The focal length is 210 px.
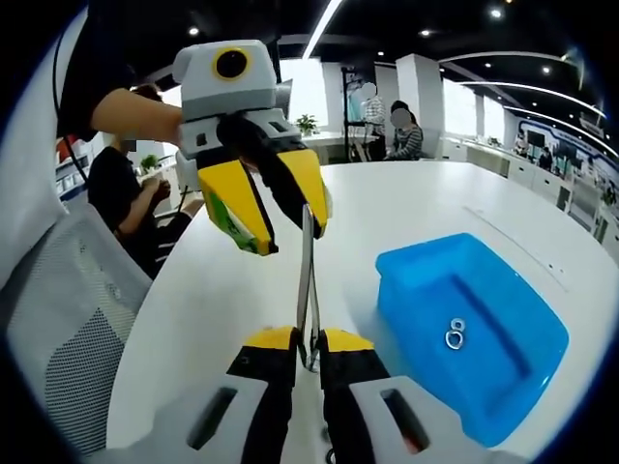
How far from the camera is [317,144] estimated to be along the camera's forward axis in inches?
79.52

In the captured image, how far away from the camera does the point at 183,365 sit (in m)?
0.13

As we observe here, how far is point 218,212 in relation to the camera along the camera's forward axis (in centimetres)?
8.2

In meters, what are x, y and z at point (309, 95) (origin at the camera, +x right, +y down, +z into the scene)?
(-0.011, -2.949, 3.543)

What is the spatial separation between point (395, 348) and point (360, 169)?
0.59 m

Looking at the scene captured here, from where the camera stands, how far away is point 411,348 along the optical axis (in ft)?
0.39

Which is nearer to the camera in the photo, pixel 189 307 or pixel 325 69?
pixel 189 307

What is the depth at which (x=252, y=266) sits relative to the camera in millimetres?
246

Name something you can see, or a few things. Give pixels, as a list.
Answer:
- thin silver metal tweezers (308, 280)

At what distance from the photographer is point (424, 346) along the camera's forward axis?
100 millimetres

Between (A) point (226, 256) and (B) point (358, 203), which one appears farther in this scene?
(B) point (358, 203)

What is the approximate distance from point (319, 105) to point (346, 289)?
14.670 feet

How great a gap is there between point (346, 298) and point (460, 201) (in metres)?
0.38

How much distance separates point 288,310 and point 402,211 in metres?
0.27

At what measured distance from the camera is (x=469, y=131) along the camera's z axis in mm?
3634

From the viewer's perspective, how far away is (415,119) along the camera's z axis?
5.506 ft

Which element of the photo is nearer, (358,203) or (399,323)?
(399,323)

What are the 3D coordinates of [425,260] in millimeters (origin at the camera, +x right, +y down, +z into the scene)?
(106, 23, 168)
